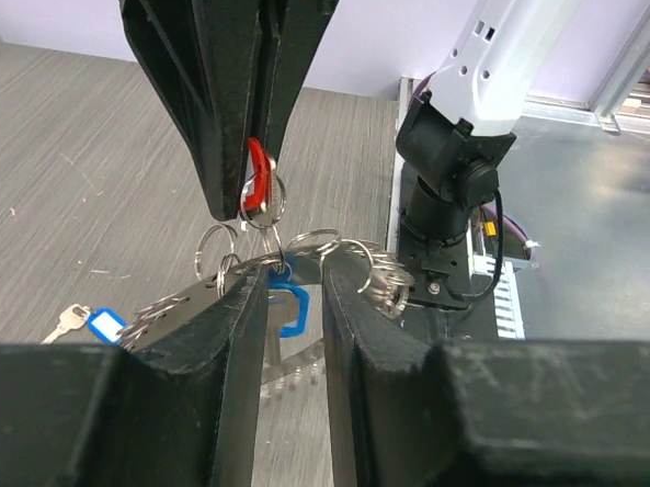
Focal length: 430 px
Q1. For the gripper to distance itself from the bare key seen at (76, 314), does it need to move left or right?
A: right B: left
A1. A

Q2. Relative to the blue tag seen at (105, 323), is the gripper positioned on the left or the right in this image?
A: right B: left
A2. A

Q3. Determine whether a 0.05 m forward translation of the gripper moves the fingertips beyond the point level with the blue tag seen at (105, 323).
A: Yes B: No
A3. B

